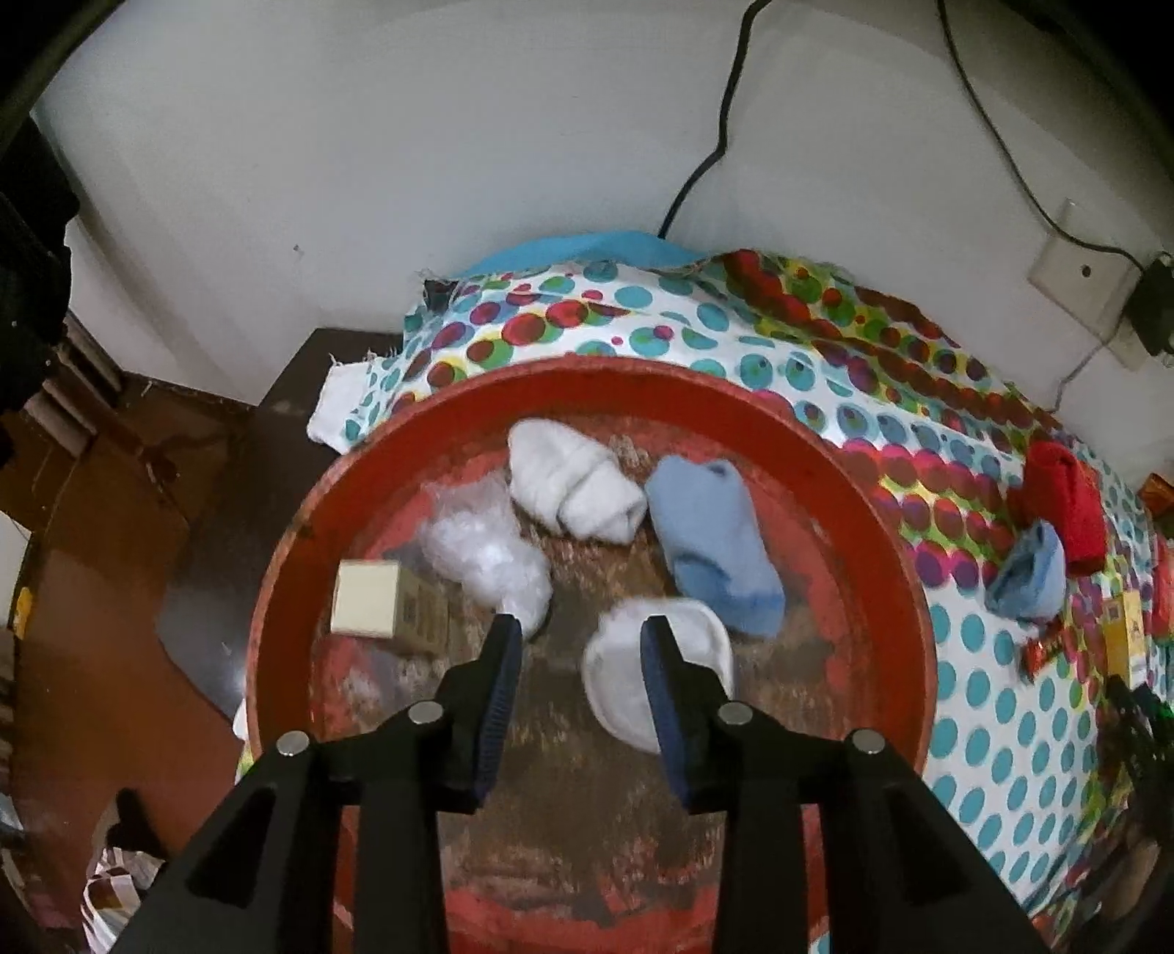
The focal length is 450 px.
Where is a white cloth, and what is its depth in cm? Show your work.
Pixel: (569, 481)
Edges: (509, 454), (641, 520)
Span in the image = √((641 - 509)² + (520 - 454)²) = 148 px
Actual span ≈ 6.9 cm
Depth = focal length · actual span / span in the image = 450 · 6.9 / 148 = 21.0 cm
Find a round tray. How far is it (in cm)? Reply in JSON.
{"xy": [580, 853], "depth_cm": 16.0}
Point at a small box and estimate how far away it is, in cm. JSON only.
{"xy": [381, 601], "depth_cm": 15.4}
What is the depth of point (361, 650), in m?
0.205
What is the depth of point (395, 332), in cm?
51.5
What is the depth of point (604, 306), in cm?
26.6
